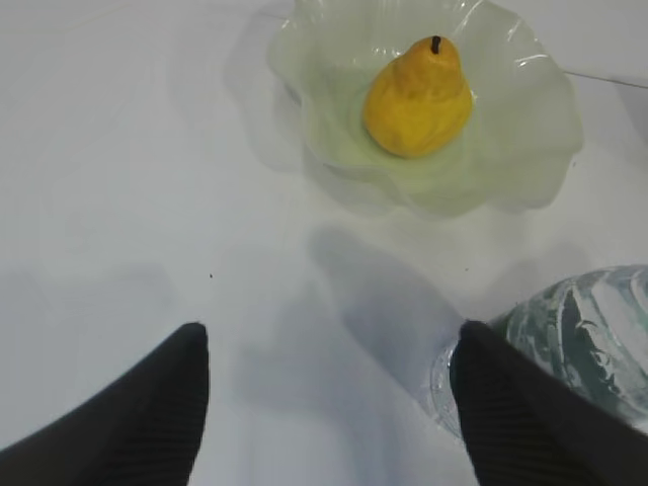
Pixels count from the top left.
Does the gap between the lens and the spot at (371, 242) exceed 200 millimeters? Yep
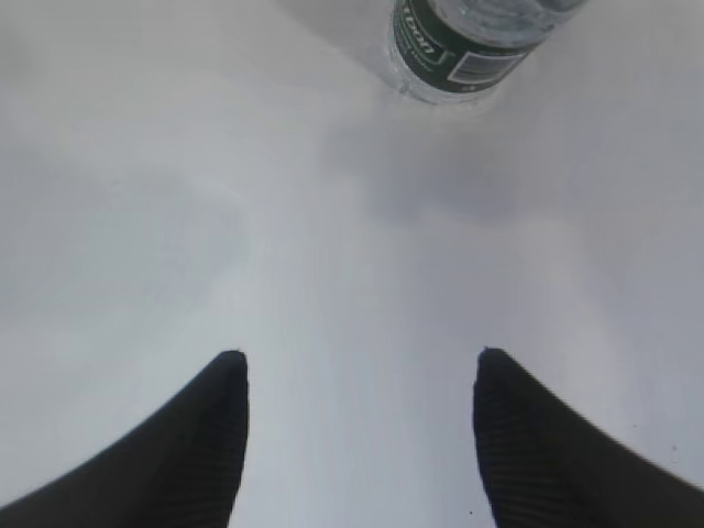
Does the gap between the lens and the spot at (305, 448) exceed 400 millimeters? Nope
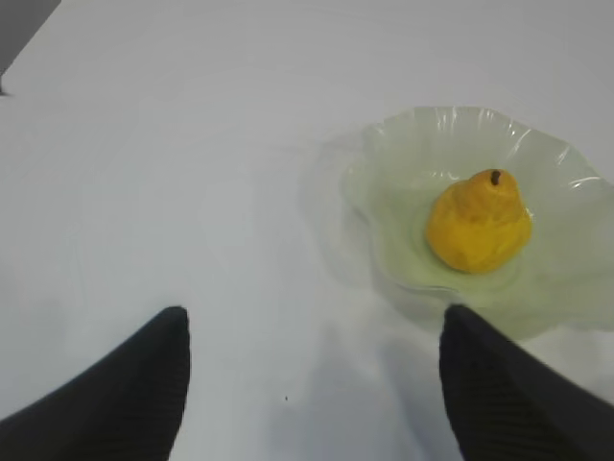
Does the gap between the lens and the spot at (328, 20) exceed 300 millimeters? Yep
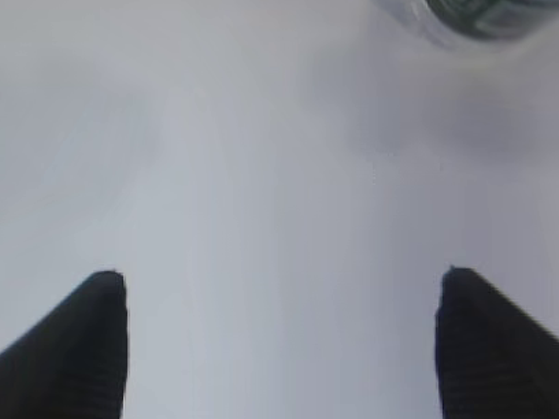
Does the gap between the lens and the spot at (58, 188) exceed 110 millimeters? Yep
